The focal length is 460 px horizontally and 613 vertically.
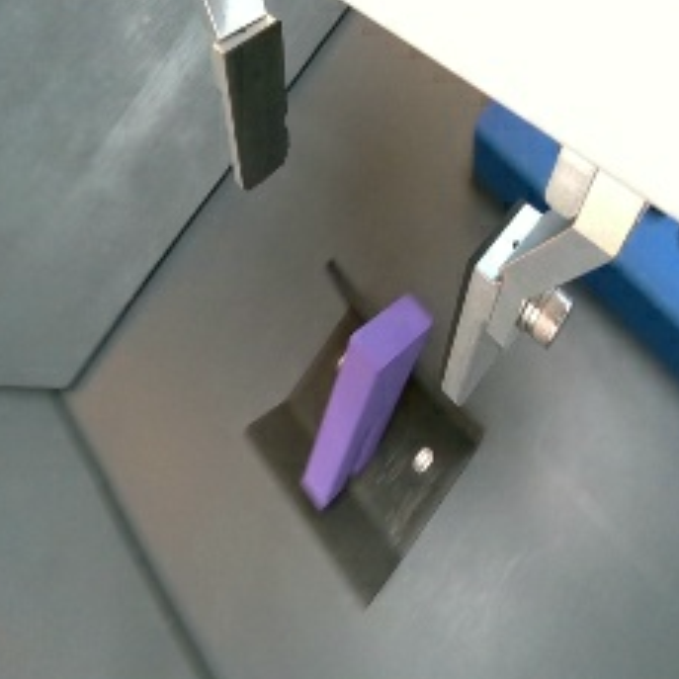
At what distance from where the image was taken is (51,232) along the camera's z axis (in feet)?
1.218

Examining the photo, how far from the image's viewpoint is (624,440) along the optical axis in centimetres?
29.8

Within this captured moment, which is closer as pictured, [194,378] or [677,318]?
[677,318]

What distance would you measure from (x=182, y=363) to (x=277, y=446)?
0.381ft

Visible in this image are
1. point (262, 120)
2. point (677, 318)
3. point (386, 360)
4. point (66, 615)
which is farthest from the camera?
point (66, 615)

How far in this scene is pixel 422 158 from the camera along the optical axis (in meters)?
0.367

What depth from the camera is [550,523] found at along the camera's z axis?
11.77 inches

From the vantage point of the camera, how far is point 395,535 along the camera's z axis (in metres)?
0.313

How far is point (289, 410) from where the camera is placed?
0.345 m

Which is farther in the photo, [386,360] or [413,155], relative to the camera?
[413,155]

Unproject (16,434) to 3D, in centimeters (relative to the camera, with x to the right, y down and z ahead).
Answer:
(-26.8, 5.9, 37.3)

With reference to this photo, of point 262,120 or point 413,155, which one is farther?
point 413,155

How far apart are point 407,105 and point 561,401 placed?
210 mm

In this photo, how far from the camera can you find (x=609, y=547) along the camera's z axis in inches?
11.38

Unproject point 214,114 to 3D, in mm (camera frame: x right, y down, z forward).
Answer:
(-106, -144, 391)

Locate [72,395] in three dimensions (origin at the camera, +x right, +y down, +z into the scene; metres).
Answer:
(-0.238, 0.038, 0.405)

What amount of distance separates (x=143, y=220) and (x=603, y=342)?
1.185 feet

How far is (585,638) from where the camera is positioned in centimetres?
28.3

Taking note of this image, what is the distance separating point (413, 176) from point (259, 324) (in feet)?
0.497

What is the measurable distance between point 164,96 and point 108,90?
0.043m

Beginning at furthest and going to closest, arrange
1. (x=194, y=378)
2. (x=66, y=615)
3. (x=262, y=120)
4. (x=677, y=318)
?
1. (x=194, y=378)
2. (x=66, y=615)
3. (x=677, y=318)
4. (x=262, y=120)

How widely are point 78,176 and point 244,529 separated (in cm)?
25.1

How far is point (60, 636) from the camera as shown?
1.012ft
